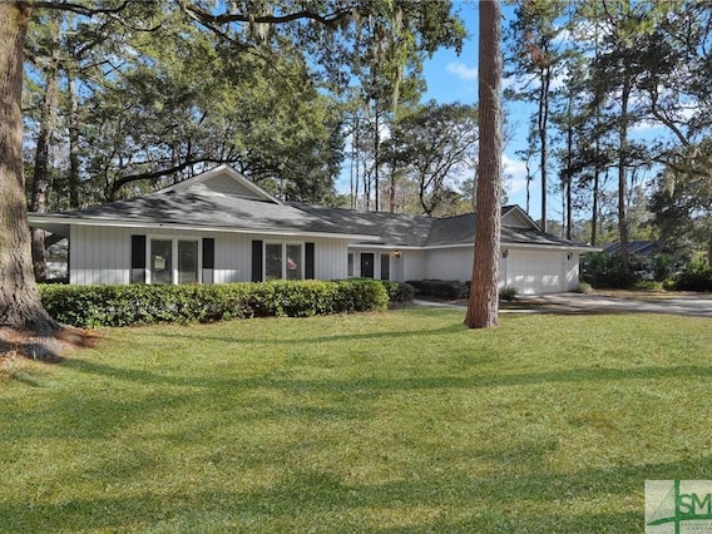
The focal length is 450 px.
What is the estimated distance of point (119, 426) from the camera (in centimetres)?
428

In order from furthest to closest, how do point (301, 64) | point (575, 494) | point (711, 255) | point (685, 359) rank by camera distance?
point (711, 255)
point (301, 64)
point (685, 359)
point (575, 494)

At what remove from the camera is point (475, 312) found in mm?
9264

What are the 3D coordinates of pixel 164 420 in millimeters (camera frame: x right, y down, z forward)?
(-1870, 1507, 4440)

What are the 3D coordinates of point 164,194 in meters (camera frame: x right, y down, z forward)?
(-6.28, -2.37, 14.92)

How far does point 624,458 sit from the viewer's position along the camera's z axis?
3.44 meters

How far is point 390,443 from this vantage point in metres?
3.87

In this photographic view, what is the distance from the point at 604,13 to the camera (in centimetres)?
1036

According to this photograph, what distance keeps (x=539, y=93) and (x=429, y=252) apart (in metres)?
15.9

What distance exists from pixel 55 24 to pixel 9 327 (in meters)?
12.8

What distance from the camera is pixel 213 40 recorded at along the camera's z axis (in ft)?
40.7

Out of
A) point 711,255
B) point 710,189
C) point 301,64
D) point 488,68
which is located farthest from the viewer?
point 711,255

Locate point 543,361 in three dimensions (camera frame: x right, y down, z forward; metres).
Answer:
(2.78, 1.40, 6.49)

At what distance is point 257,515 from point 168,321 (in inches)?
337

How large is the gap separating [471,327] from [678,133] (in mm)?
19404

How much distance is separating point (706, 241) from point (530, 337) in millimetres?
31210

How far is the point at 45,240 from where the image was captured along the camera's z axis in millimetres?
21674

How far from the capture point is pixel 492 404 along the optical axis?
478 cm

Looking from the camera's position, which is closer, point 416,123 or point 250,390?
point 250,390

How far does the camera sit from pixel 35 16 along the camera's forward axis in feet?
43.1

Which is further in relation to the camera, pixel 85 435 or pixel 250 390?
pixel 250 390

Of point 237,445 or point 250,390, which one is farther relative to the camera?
point 250,390

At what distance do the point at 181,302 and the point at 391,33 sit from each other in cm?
757
